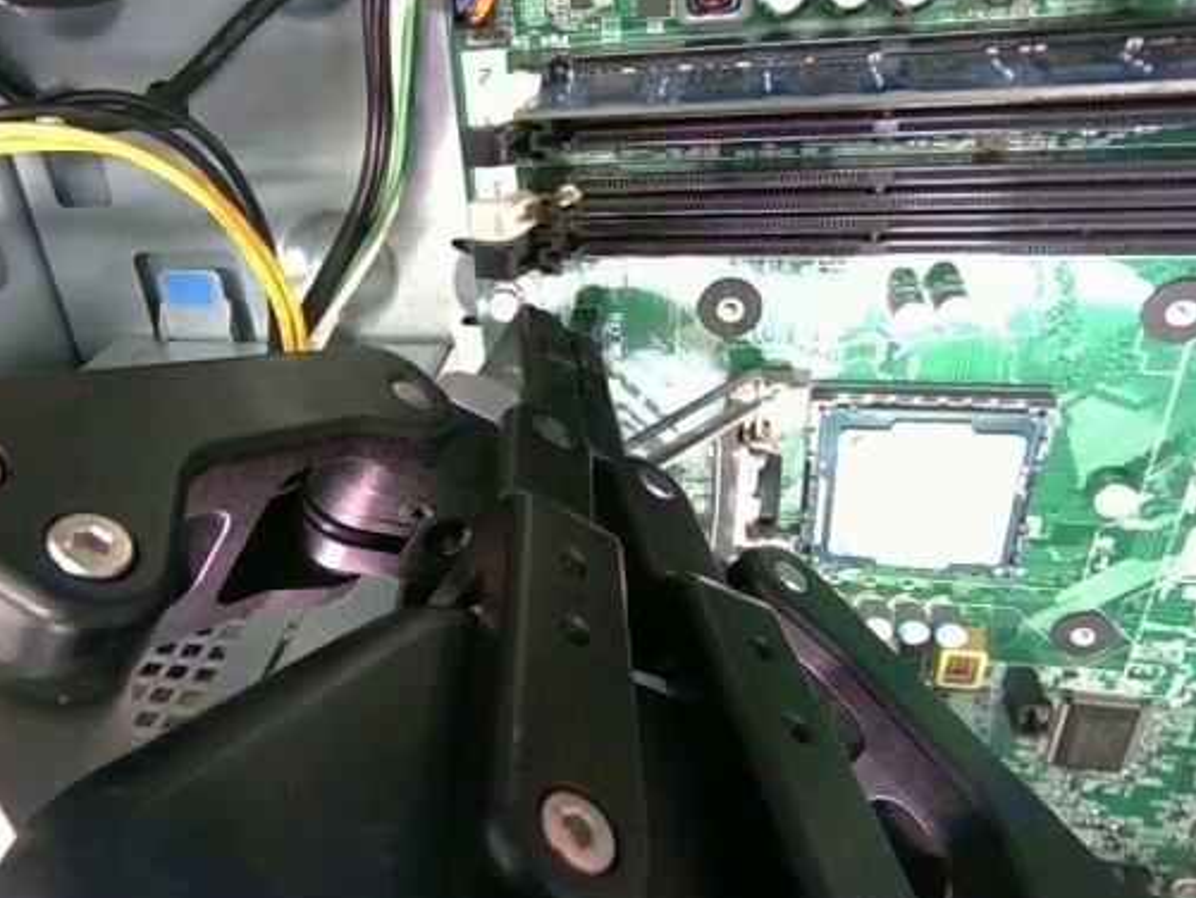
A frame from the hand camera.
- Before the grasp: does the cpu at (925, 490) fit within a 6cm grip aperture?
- yes
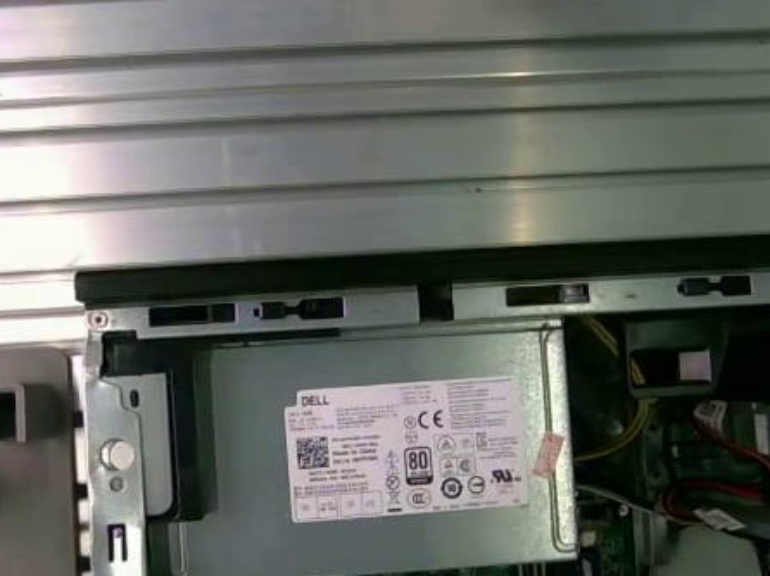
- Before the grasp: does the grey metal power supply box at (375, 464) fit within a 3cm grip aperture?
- no
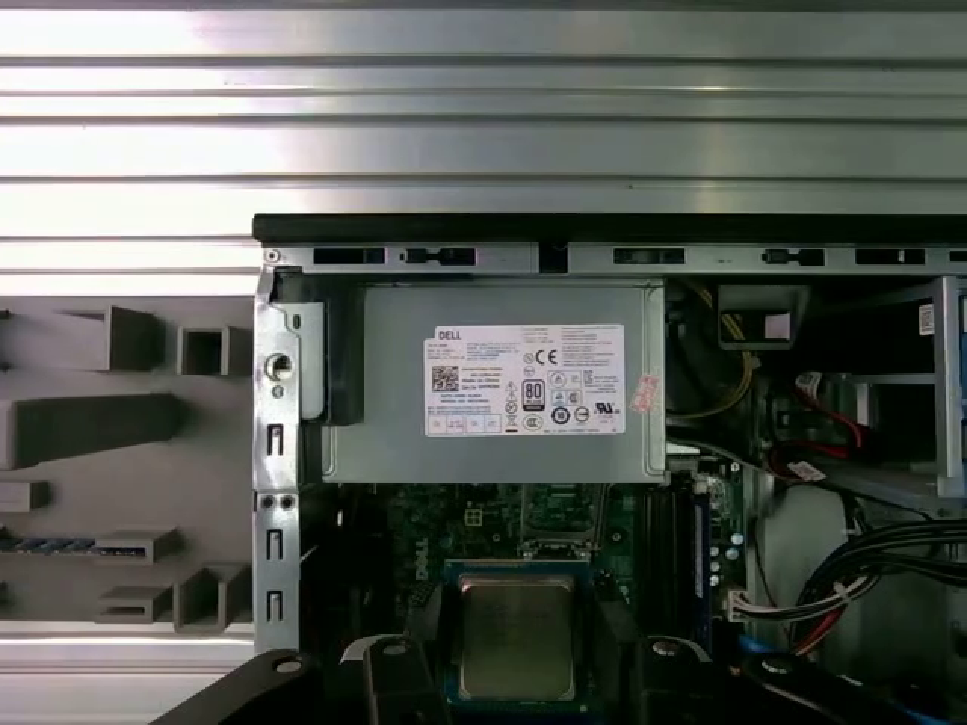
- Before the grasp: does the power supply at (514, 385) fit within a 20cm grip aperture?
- yes
